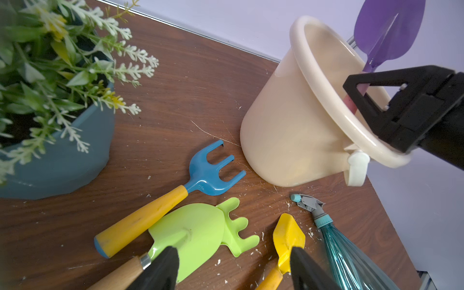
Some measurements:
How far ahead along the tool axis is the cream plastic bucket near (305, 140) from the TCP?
12.8 centimeters
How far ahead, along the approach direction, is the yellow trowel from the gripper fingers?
11.5 centimeters
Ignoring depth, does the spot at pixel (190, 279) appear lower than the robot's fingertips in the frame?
Yes
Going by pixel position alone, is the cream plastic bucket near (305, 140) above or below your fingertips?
Above
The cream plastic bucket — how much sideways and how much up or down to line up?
Right by 9.2 centimeters, then up by 1.2 centimeters
